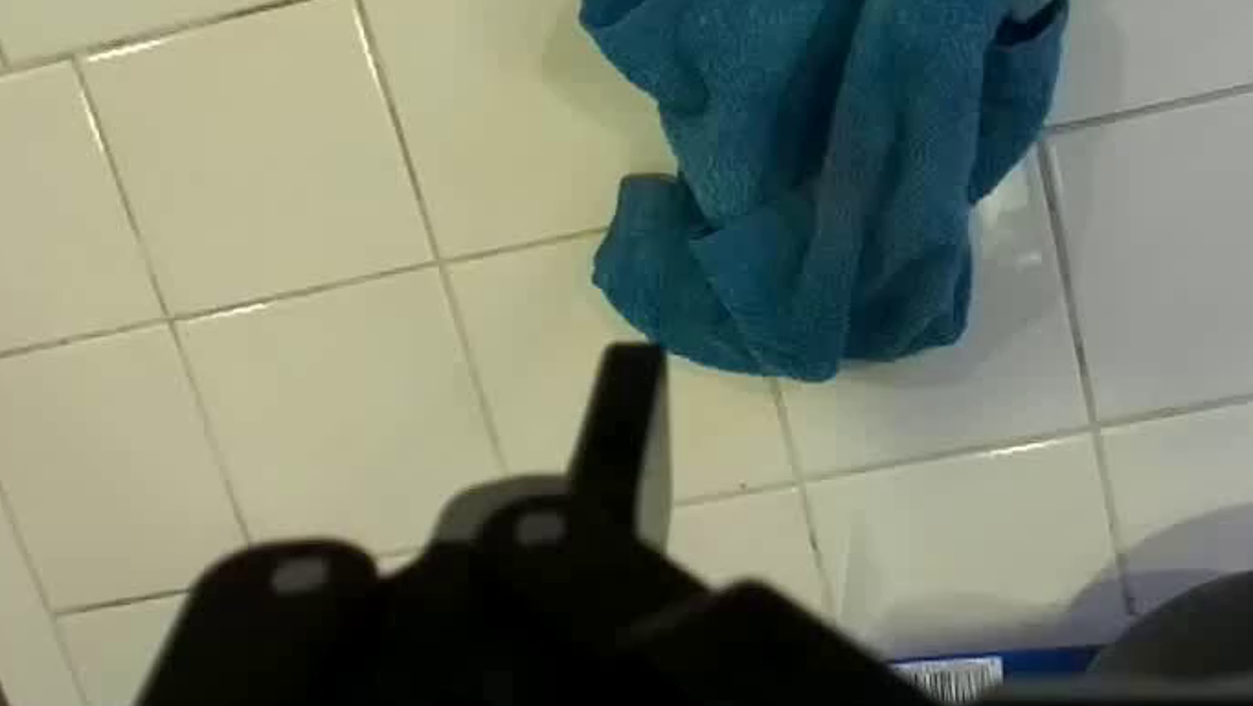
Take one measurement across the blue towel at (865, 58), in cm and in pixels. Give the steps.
Real size ≈ 14.2 cm
Edge pixels: (622, 71), (1059, 49)
Size in pixels = √((1059 − 622)² + (71 − 49)²) = 438 px
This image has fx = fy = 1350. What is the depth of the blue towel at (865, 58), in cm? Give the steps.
Distance from the camera = focal length × real size / size in pixels = 1350 × 14.2 / 438 = 43.8 cm
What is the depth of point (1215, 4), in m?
0.454
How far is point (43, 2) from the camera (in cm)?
50.2
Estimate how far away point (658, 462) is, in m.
0.142
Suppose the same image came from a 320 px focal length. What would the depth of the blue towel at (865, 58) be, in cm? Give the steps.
Distance from the camera = focal length × real size / size in pixels = 320 × 14.2 / 438 = 10.4 cm
